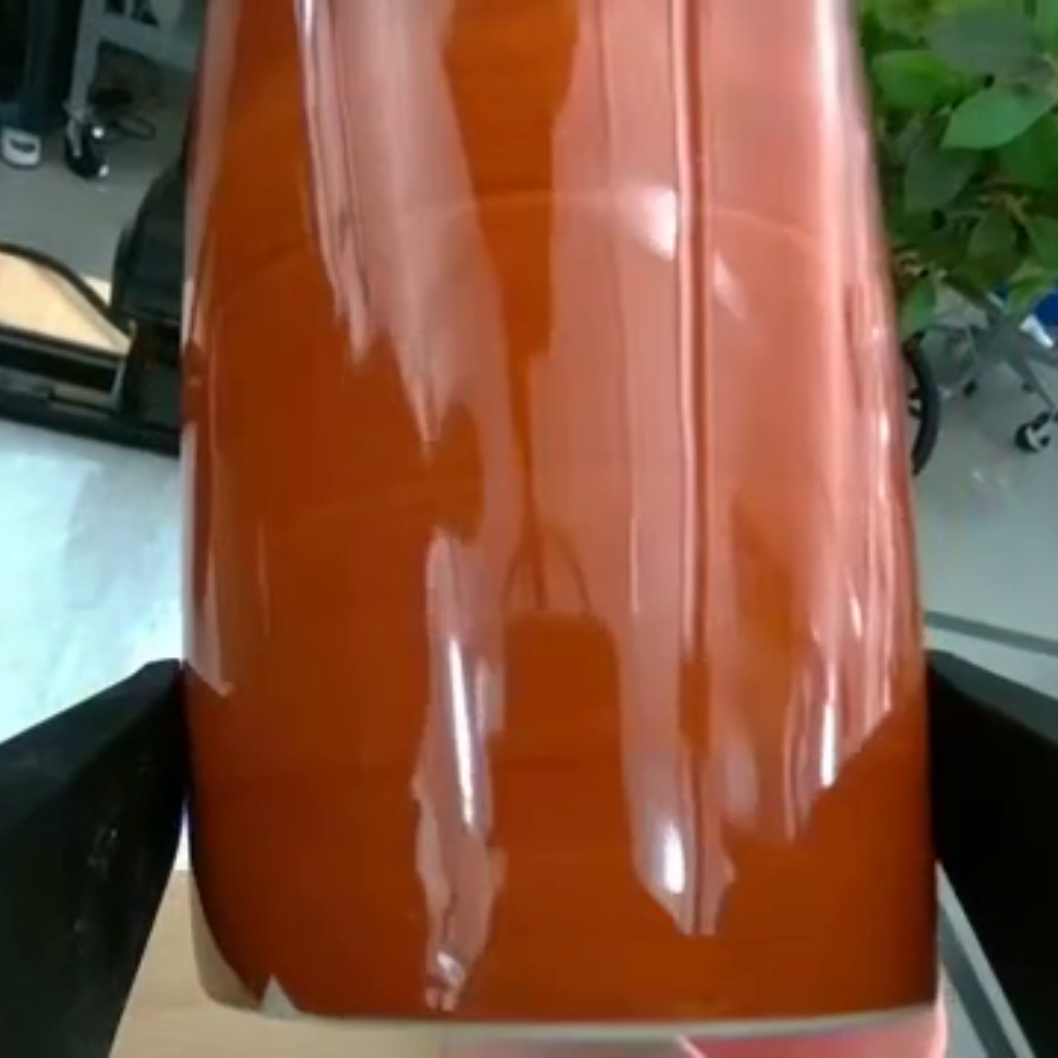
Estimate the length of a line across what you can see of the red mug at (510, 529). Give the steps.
Physical size ≈ 6.7 cm
Edge pixels: (187, 533), (913, 525)
Apparent size = √((913 - 187)² + (533 - 525)²) = 726 px
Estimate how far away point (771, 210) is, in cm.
8.1
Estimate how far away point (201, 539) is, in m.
0.09
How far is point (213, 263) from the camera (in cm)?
9.0
